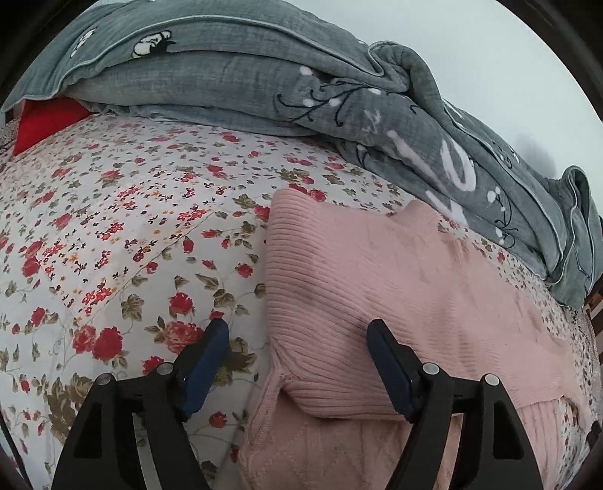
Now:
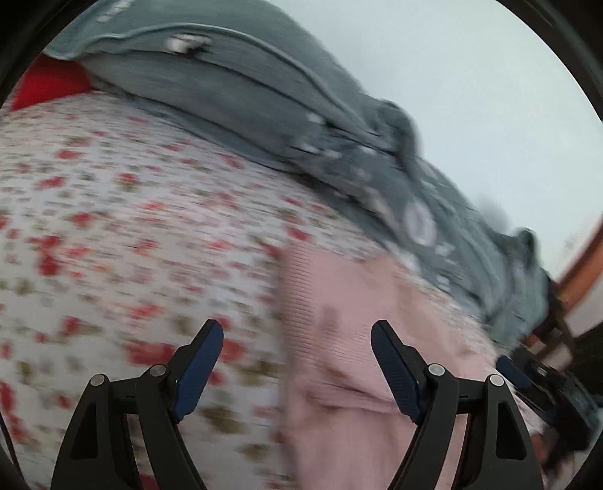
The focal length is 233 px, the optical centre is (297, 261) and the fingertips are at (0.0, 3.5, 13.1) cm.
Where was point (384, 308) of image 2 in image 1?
[425, 269]
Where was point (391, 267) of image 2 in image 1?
[433, 220]
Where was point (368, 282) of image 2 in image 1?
[401, 238]
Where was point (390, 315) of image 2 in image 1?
[433, 279]
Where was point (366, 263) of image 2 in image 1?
[397, 215]
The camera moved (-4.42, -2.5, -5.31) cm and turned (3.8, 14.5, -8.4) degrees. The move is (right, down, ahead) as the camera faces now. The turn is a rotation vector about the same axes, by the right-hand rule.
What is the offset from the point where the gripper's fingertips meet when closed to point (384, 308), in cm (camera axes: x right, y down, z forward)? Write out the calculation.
In image 1: (425, 269)
Lens distortion: too large to triangulate
Depth by eye ≈ 25.8 cm
Right of the camera ≈ 10.3 cm
Down from the camera ≈ 5.6 cm
Offset = (right, down, depth) − fingertips = (10.3, 5.6, 25.8) − (0.0, 3.5, 13.1) = (10.3, 2.1, 12.7) cm
Is that point where the fingertips would close? no
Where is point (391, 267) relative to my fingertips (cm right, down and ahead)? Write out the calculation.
In image 1: (433, 220)
Lens distortion: too large to triangulate
Depth by eye ≈ 31.9 cm
Right of the camera ≈ 13.7 cm
Down from the camera ≈ 0.9 cm
Offset = (right, down, depth) − fingertips = (13.7, 0.9, 31.9) − (0.0, 3.5, 13.1) = (13.7, -2.6, 18.8) cm
Is that point where the fingertips would close? no
